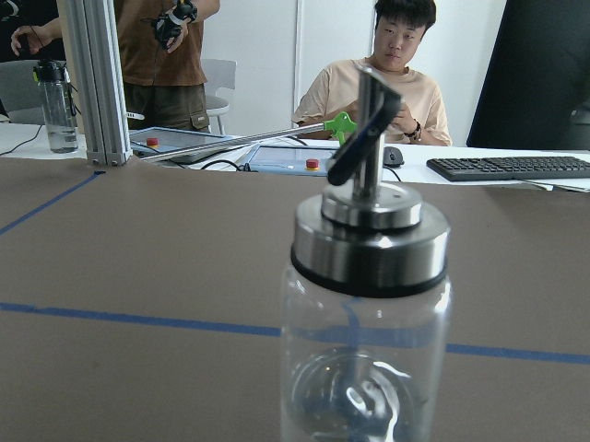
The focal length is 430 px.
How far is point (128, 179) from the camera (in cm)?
66.3
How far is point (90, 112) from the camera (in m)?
0.671
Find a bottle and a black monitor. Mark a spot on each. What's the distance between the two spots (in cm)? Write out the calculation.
Bottle: at (367, 284), depth: about 12.4 cm
Black monitor: at (533, 106), depth: about 74.3 cm
Gap across the image: about 44.9 cm
Depth gap = 74.3 - 12.4 = 61.9 cm
Straight-line distance = sqrt(gap across the image^2 + depth gap^2) = sqrt(44.9^2 + 61.9^2) = 76.5 cm
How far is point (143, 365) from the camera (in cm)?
30.3
